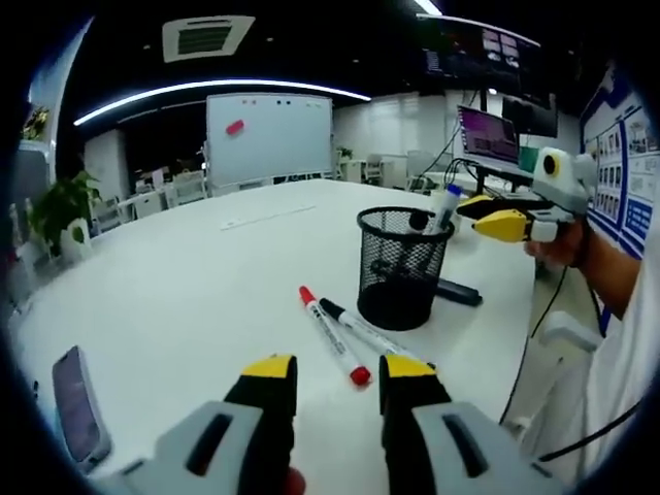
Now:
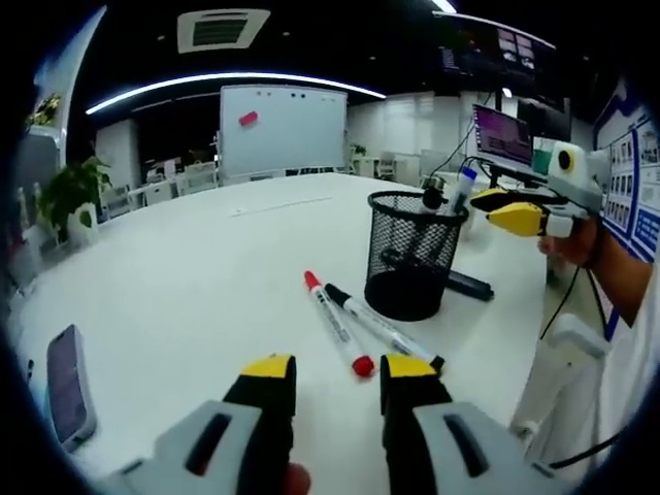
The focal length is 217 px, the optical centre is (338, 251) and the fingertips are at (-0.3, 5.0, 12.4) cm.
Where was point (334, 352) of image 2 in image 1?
[331, 363]
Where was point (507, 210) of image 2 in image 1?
[493, 219]
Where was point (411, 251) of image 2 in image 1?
[401, 264]
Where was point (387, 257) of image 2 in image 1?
[377, 268]
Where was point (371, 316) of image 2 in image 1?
[365, 328]
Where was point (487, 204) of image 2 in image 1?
[473, 212]
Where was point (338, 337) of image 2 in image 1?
[335, 350]
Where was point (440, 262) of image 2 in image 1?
[429, 272]
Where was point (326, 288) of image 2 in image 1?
[321, 302]
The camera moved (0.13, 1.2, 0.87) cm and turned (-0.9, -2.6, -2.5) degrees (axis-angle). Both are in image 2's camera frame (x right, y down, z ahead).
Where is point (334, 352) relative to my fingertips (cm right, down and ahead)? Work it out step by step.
Match in image 1: (331, 363)
Lens distortion: small
With the camera's turn undone = (331, 363) rotated by (0.9, 2.6, 2.5) degrees = (336, 358)
Shift in y = 358 - 352 = 6 px, too small to triangulate
Depth ≈ 15.3 cm
Right of the camera ≈ -0.3 cm
Down from the camera ≈ 7.7 cm
From the fingertips = (right, down, depth) - fingertips = (-0.3, 7.7, 15.3) - (-0.3, 5.0, 12.4) = (0.0, 2.7, 2.9) cm
Between the fingers? no
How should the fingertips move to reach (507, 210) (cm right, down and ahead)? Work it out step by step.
Match in image 1: (493, 219)
Lens distortion: too large to triangulate
Depth ≈ 14.9 cm
Right of the camera ≈ 15.3 cm
Down from the camera ≈ -3.6 cm
From the fingertips = (right, down, depth) - fingertips = (15.3, -3.6, 14.9) - (-0.3, 5.0, 12.4) = (15.6, -8.6, 2.5) cm
Between the fingers? no
